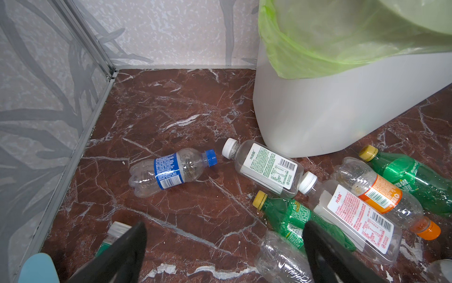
1. If a curtain were drawn across the photo starting from the left edge, would the blue-labelled bottle located at (157,174) be hidden before the centre is?
yes
2. In the camera view, is neither 'the gripper is left of the green-labelled bottle located at (412,176)' nor 'the green-labelled bottle located at (412,176) is right of the gripper' false?
yes
3. If a cursor moved straight across the picture from left to right, would it pass the blue-labelled bottle located at (157,174) before the green-labelled bottle located at (412,176)?
yes
